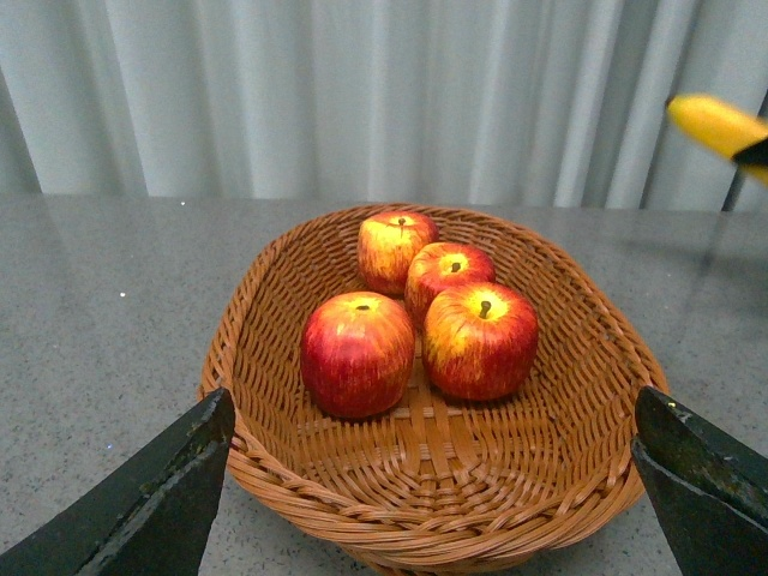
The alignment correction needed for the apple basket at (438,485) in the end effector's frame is 2.0 centimeters right and 14.0 centimeters down.
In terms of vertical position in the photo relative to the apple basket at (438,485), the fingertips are further up.
